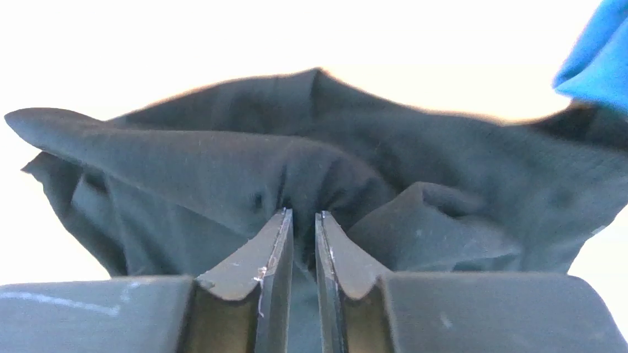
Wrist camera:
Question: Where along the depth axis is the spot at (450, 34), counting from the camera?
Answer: About 18.0 centimetres

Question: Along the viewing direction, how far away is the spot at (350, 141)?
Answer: About 19.0 centimetres

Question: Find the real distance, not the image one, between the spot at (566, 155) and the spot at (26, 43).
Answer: About 29.5 centimetres

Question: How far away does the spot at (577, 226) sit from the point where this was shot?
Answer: About 18.5 centimetres

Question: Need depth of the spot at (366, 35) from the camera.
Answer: About 18.4 centimetres

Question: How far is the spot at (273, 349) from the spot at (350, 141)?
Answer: About 12.5 centimetres

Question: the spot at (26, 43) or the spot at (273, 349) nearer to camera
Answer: The spot at (273, 349)

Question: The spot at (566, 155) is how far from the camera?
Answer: About 17.0 centimetres

